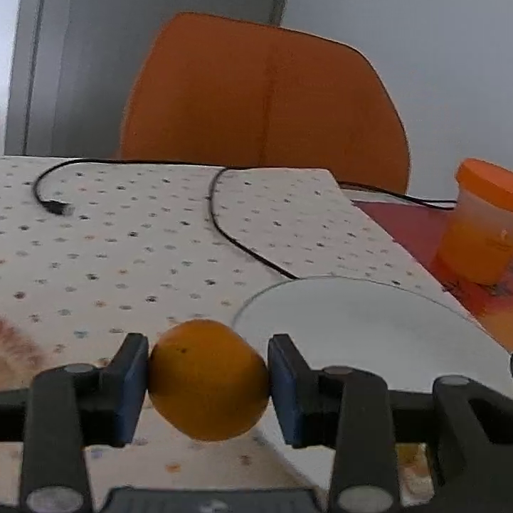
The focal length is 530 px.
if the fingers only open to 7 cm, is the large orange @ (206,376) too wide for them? no
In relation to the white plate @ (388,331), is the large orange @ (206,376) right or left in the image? left
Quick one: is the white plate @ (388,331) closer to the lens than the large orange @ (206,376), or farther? farther
